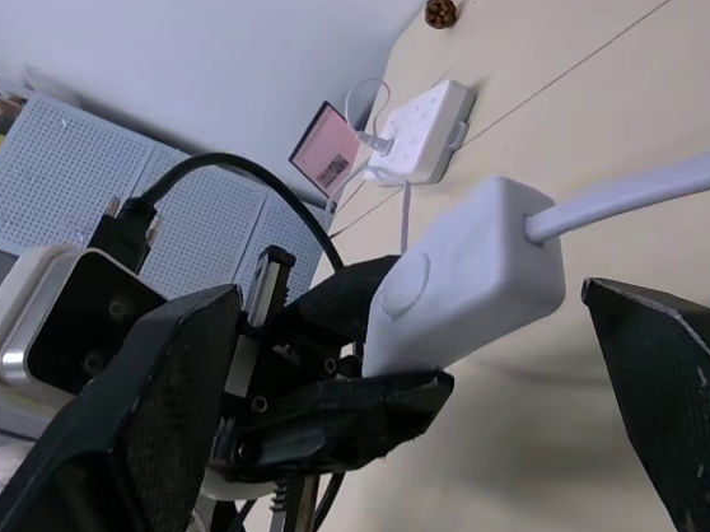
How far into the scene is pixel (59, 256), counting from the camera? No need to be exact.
Depth: 14cm.
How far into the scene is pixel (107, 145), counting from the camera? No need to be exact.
Depth: 120cm.
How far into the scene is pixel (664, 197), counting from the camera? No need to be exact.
Depth: 7cm.
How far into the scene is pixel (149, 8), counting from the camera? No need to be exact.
Depth: 84cm.
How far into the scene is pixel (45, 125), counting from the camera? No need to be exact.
Depth: 116cm.
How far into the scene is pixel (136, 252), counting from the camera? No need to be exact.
Depth: 18cm.
